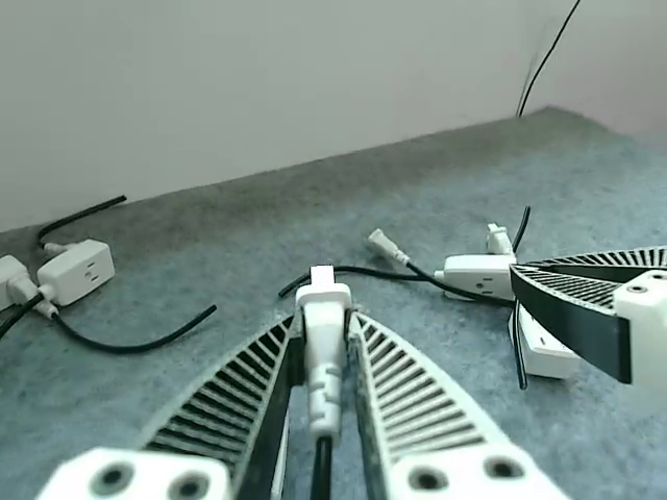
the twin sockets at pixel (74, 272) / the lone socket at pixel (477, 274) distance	28.3 cm
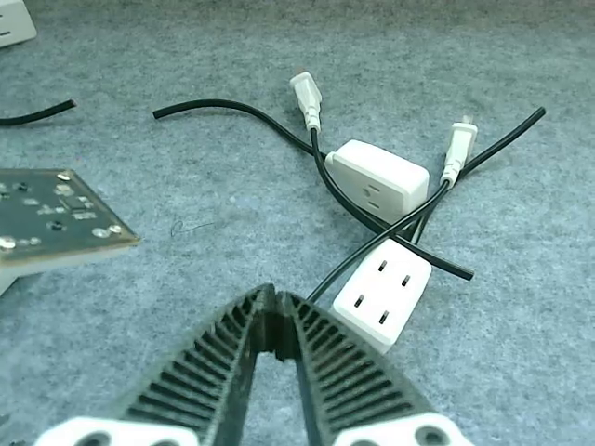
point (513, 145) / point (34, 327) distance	27.3 cm
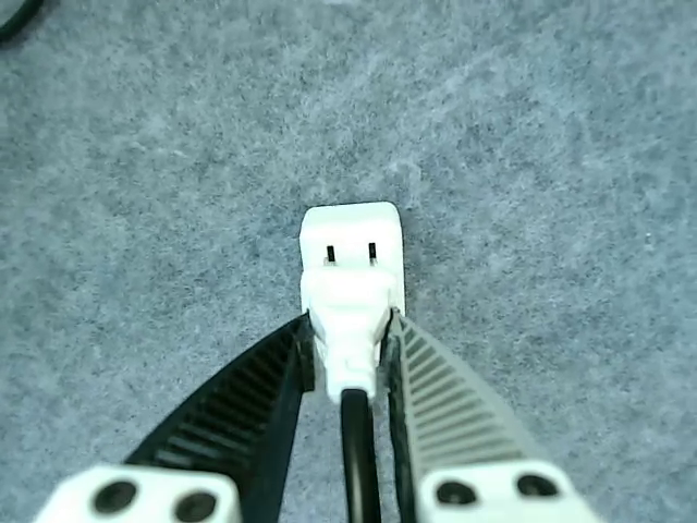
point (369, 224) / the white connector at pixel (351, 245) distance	0.8 cm
